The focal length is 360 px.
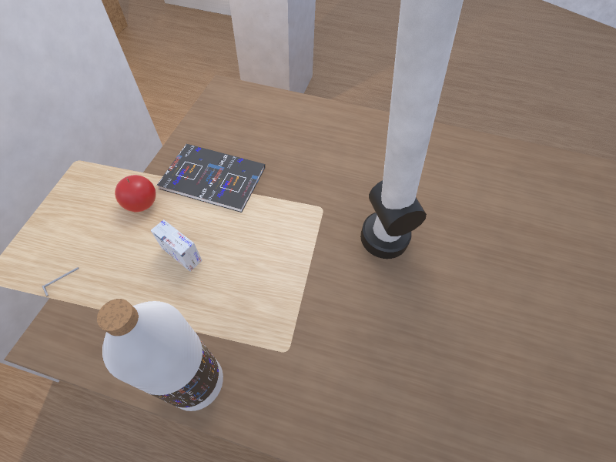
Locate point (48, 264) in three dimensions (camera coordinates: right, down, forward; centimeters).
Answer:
(-49.7, 6.4, 68.9)

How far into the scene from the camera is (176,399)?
46.5 cm

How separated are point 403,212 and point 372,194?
76 mm

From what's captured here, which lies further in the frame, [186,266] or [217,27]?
[217,27]

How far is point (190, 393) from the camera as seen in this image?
1.540ft

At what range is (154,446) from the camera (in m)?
1.087

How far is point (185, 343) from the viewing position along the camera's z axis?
1.280 ft

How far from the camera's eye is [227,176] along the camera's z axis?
0.804 m

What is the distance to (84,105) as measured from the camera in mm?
990

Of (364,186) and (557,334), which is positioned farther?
(364,186)

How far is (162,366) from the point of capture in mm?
368

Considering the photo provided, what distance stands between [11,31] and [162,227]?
0.558 metres

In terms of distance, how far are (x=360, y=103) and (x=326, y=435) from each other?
178.1cm

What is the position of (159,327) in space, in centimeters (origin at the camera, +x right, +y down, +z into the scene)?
(-15.0, 9.7, 36.2)

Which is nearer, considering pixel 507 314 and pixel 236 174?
pixel 507 314

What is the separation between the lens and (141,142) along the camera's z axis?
1265mm

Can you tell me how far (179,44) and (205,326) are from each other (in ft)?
7.188
